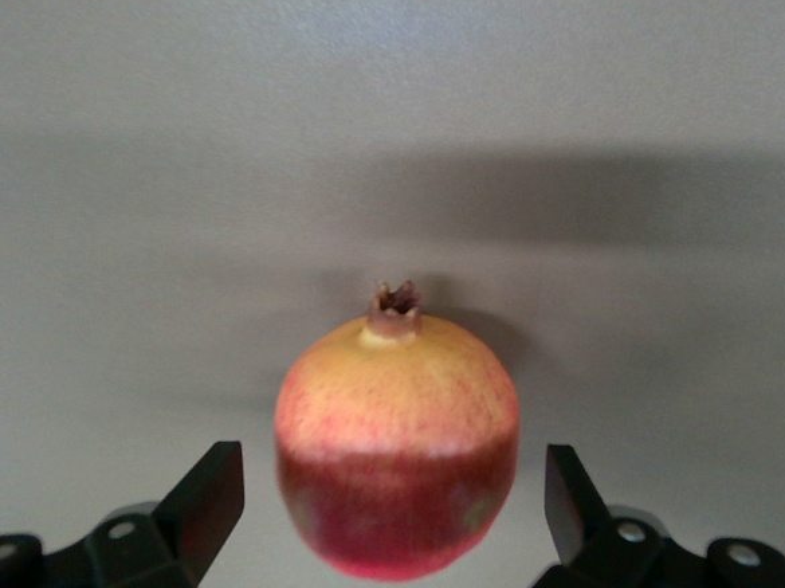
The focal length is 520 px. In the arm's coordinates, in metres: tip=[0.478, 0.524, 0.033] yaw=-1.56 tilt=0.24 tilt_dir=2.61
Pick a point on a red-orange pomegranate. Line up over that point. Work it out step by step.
Red-orange pomegranate: pixel (397, 454)
Where the gripper would land: (398, 456)
Offset right in the picture: about 0.005 m
Offset up in the picture: about 0.025 m
Picture right, in the arm's axes = (cos(yaw), sin(yaw)) = (cos(-1.56), sin(-1.56)) = (0.011, -1.000)
Picture up, in the arm's axes = (-sin(yaw), cos(yaw)) = (1.000, 0.011)
Move = offset right * picture right + offset up * picture up = 0.005 * (0.011, -1.000) + 0.025 * (1.000, 0.011) = (0.025, -0.005) m
New position = tip + move = (0.478, 0.524) + (0.025, -0.005) = (0.503, 0.519) m
Length of the move = sqrt(0.025^2 + (-0.005)^2) = 0.025 m
Lined up before moving (within 0.02 m)? 0.025 >= 0.02, so no
